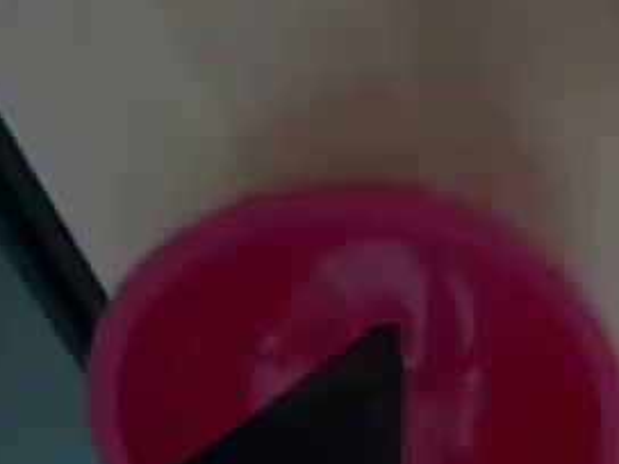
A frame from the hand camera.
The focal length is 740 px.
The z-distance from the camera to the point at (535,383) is 6.9 inches.
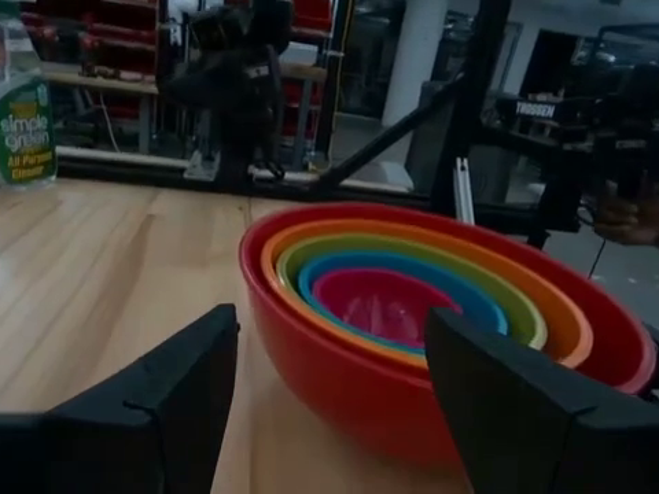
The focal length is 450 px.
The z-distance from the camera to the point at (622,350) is 10.9 inches.
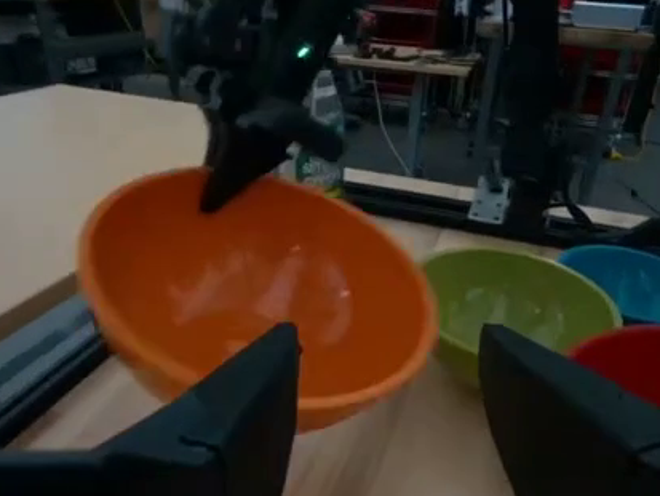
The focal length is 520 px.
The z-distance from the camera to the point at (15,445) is 16.5 inches.
